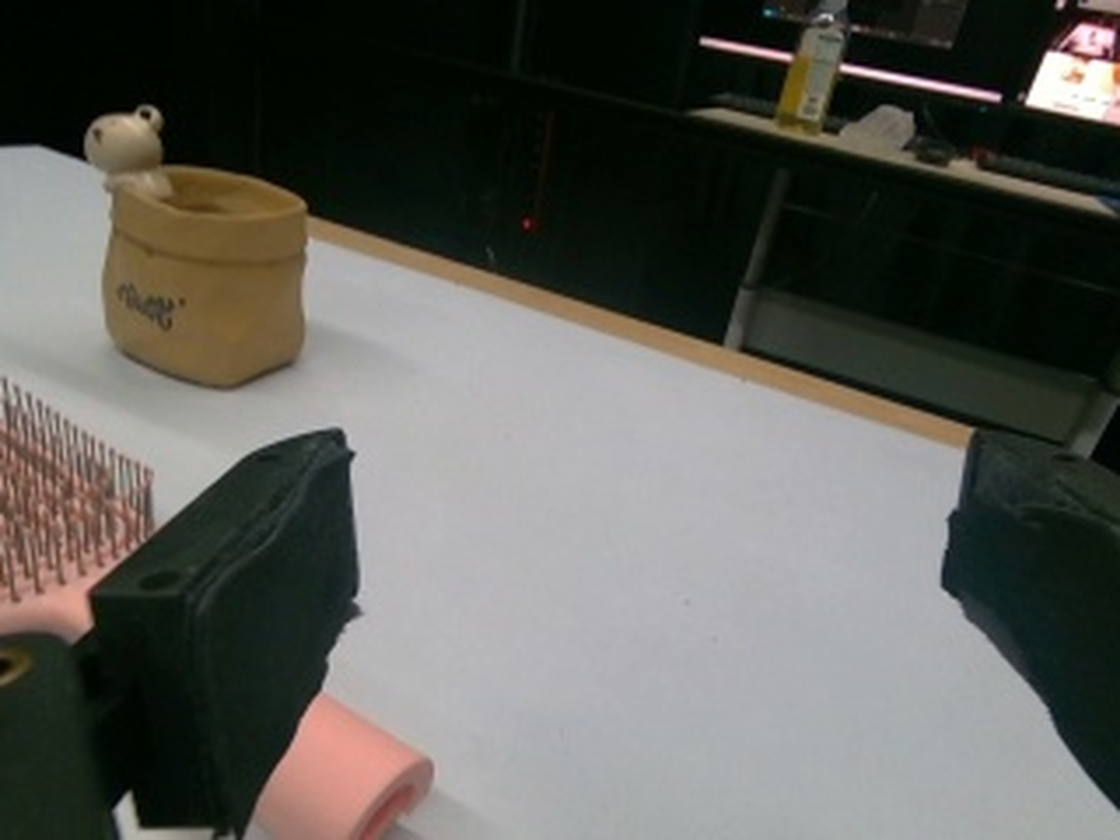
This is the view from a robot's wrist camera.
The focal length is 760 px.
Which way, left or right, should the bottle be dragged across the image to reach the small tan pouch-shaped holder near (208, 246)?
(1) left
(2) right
(1)
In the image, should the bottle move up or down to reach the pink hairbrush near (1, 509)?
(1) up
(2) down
(2)
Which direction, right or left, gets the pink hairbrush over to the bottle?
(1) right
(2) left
(1)
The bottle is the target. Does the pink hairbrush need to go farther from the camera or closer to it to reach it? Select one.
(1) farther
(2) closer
(1)
